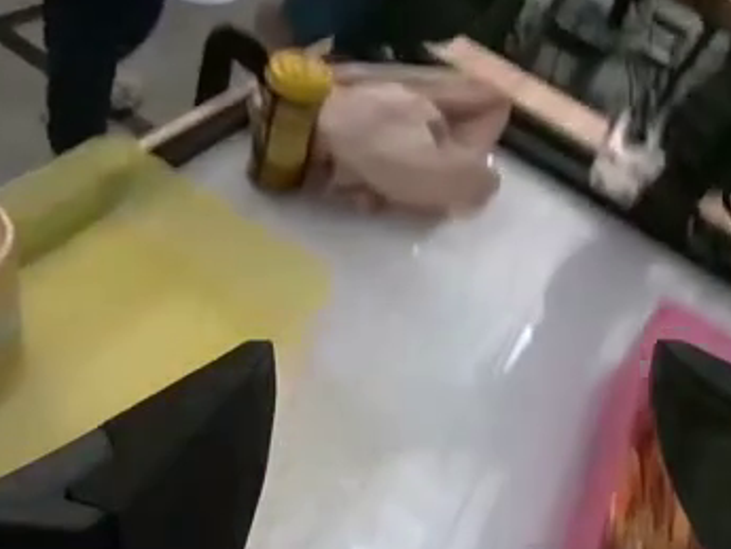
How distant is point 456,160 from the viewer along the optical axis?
0.60 m

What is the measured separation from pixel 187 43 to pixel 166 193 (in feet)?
6.17

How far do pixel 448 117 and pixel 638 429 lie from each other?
33.1 centimetres

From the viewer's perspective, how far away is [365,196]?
58.0 centimetres

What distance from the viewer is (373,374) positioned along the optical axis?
478 mm

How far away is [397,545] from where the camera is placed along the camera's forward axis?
0.40 metres

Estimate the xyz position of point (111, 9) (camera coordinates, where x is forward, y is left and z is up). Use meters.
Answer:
(1.276, 0.467, 0.489)

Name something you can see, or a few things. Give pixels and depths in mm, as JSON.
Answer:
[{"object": "yellow tray", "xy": [183, 282], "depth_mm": 483}]

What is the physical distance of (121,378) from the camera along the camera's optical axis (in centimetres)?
42.3

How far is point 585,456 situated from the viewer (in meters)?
0.48

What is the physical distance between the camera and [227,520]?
0.283ft

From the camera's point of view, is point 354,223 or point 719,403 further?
point 354,223

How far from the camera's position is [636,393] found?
1.563ft

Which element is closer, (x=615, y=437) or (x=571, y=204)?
(x=615, y=437)

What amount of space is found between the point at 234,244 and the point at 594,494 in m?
0.29

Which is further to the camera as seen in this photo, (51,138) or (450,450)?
(51,138)

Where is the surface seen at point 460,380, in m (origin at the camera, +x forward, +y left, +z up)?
(0.494, -0.069, -0.076)

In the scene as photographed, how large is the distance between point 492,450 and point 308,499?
0.435 ft
